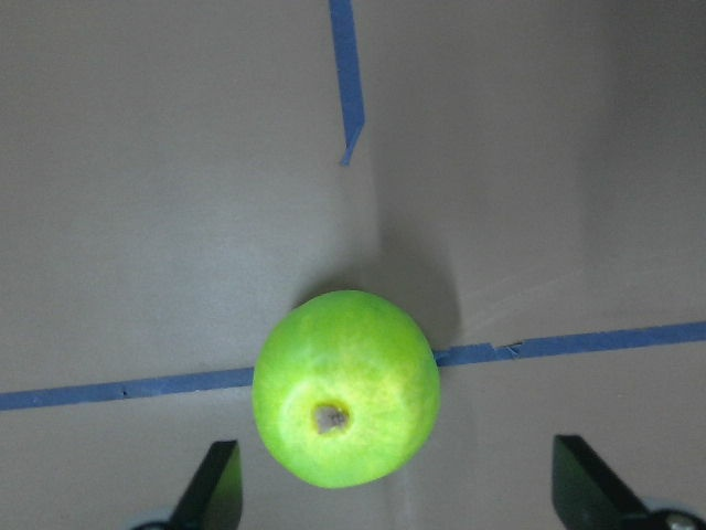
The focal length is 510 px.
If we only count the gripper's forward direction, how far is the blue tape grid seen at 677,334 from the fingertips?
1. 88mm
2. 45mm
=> 1
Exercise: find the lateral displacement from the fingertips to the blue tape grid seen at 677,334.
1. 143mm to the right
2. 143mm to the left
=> 1
